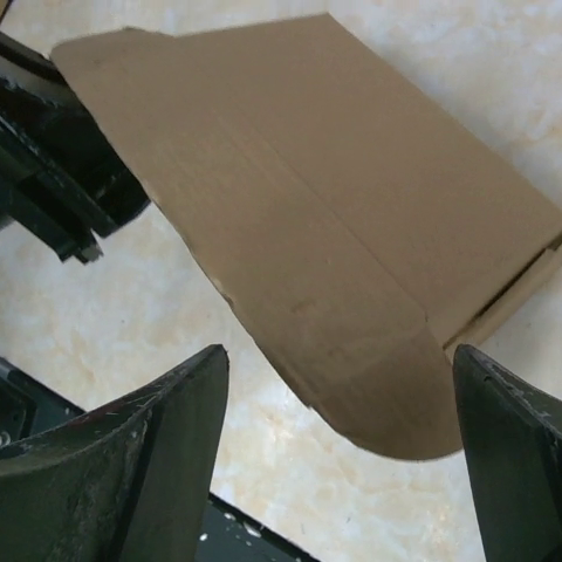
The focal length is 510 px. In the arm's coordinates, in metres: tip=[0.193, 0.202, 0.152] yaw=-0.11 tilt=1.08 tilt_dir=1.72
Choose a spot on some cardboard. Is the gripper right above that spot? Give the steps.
Cardboard: pixel (365, 228)
Going straight down, the gripper lands at: (342, 354)
Gap right in the picture ≈ -0.005 m (measured parallel to the ground, though from here the point appears right of the landing spot)
Gap up in the picture ≈ 0.045 m
Picture right, in the arm's axes = (cos(yaw), sin(yaw)) = (cos(-0.11), sin(-0.11)) = (0.994, -0.110)
Picture up, in the arm's axes = (-sin(yaw), cos(yaw)) = (0.110, 0.994)
Move = gap right × picture right + gap up × picture up = -0.005 × (0.994, -0.110) + 0.045 × (0.110, 0.994) = (0.000, 0.045) m
Goal = tip + move = (0.193, 0.202) + (0.000, 0.045) = (0.193, 0.247) m
Length of the move = √(0.000² + 0.045²) = 0.045 m
Lined up (within 0.02 m)? 0.045 ≥ 0.02, so no
